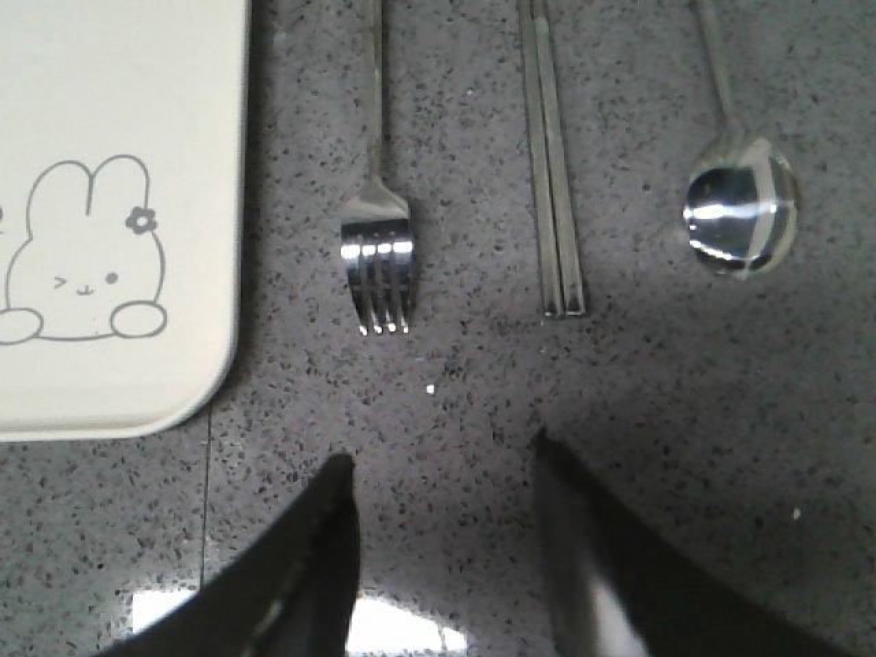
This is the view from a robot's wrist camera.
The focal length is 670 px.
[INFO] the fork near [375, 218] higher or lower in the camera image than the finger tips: Higher
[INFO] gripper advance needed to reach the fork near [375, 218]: 131mm
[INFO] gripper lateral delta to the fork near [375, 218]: Left 24mm
